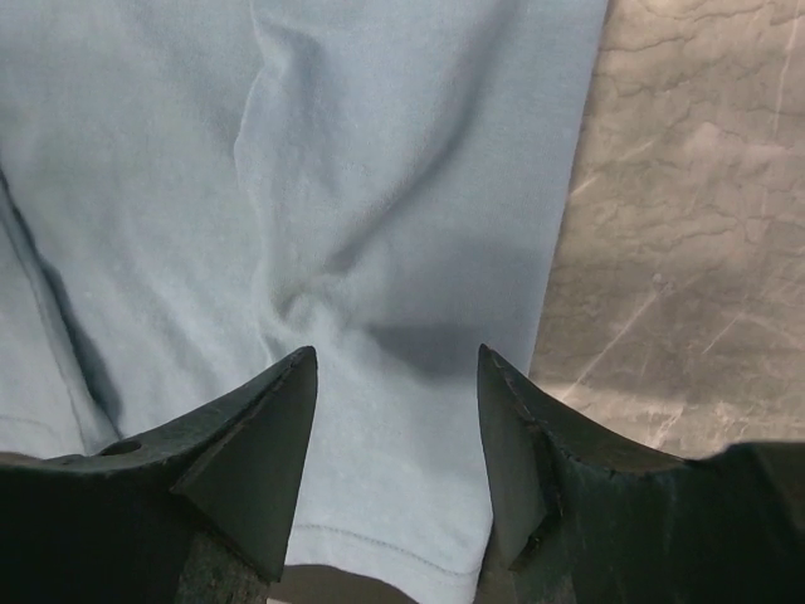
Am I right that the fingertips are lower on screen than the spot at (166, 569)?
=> No.
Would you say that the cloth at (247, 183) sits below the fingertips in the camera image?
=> No.
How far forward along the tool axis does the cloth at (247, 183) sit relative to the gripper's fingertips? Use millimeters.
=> 49 millimeters ahead.
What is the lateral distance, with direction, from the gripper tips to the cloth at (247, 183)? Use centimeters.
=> My estimate is 4.8 centimeters to the left.
